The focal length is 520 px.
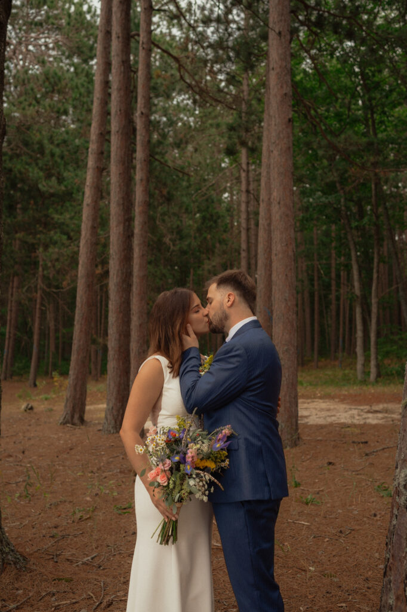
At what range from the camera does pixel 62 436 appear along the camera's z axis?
11.0 m

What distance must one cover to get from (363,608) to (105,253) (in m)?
20.4

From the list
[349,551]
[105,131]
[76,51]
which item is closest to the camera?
[349,551]

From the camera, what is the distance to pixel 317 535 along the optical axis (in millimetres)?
5613

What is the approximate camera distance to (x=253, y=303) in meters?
3.00

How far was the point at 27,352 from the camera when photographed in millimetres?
43469

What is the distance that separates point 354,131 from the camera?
19.5 metres

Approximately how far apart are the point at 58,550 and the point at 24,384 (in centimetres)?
2376

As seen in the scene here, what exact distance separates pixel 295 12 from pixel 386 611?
1124 cm

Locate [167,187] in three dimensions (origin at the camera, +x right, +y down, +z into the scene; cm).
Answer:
(-159, -529, 2320)

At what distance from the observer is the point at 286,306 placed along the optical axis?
29.0ft

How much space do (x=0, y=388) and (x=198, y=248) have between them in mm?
25990

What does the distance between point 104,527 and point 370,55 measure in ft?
42.9

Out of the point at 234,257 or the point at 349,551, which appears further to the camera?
the point at 234,257

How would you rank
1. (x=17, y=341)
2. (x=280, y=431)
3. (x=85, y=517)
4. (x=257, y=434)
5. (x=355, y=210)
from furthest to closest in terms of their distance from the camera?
(x=17, y=341) > (x=355, y=210) > (x=280, y=431) > (x=85, y=517) > (x=257, y=434)

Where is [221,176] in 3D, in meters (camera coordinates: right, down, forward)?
(0.76, -5.42, 21.69)

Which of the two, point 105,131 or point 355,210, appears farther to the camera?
point 355,210

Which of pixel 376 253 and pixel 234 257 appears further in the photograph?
pixel 234 257

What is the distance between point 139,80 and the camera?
12.1 meters

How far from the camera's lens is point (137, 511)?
121 inches

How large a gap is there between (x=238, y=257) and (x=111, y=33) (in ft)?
72.5

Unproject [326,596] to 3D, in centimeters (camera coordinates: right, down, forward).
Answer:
(102, 240, 430)

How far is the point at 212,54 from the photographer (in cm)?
1345
